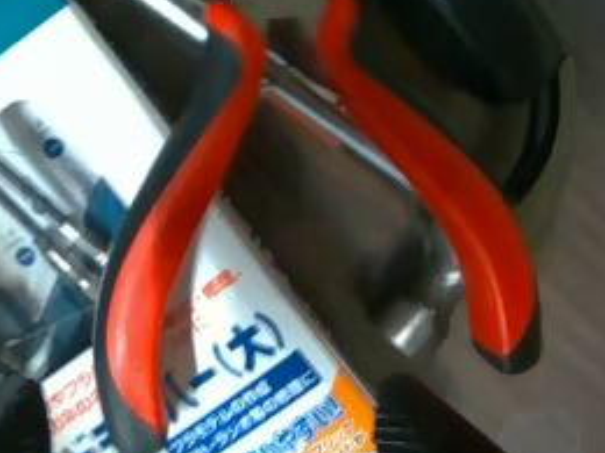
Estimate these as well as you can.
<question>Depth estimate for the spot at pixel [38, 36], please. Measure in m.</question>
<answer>0.125 m</answer>
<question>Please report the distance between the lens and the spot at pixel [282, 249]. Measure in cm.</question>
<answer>17.0 cm</answer>
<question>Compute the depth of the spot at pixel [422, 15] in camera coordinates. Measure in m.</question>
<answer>0.146 m</answer>
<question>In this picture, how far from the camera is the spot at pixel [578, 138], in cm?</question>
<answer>17.5 cm</answer>
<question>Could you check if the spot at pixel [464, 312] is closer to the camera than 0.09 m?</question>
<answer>No</answer>
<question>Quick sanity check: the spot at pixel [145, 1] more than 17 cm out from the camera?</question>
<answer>No</answer>
